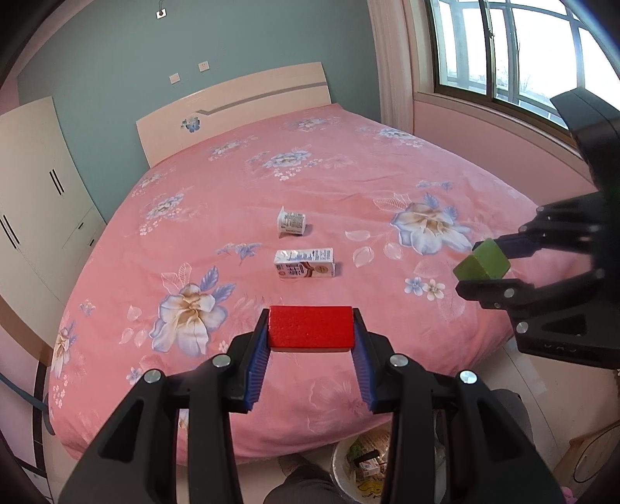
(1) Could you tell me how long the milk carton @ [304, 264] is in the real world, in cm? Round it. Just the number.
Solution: 12
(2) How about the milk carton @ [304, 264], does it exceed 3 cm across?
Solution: Yep
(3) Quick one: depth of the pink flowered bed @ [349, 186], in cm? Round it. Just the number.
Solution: 72
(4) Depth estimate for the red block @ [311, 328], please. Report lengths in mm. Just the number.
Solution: 104
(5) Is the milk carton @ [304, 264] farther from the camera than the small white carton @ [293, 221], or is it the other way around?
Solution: small white carton
